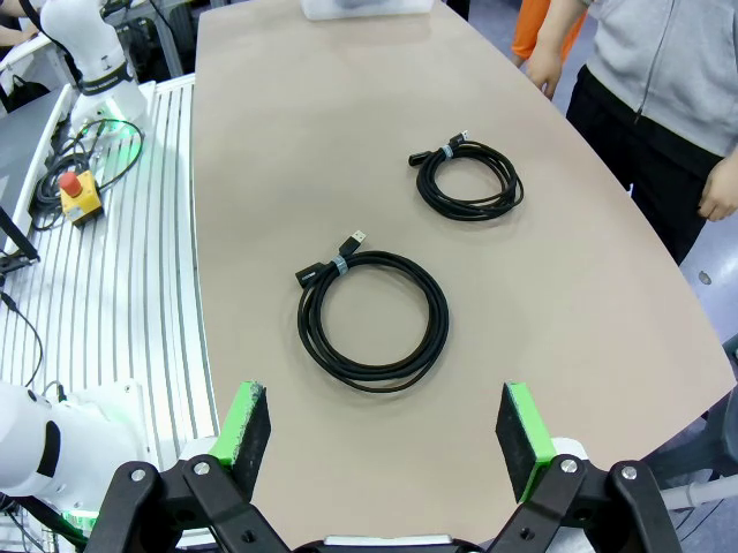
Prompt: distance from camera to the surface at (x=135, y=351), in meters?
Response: 0.55 m.

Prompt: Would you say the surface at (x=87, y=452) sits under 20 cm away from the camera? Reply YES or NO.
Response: NO.

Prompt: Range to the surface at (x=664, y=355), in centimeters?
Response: 40 cm.

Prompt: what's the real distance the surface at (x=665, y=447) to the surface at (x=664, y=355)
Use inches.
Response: 36 in.

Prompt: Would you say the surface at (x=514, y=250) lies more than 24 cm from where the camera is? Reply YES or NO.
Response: YES.

